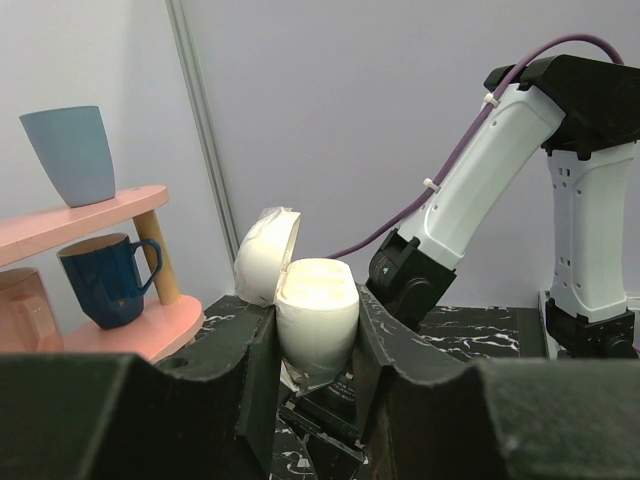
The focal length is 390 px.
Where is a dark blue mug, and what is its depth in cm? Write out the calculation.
Location: (98, 264)
Opposite edges: (102, 236), (138, 316)
Apparent size = sqrt((138 - 102)^2 + (316 - 236)^2) = 88 px
Real size: about 11.4 cm
Depth = focal length * real size / apparent size = 390 * 11.4 / 88 = 50.5 cm
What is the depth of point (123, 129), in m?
0.772
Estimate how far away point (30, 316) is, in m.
0.377
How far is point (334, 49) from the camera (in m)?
0.792
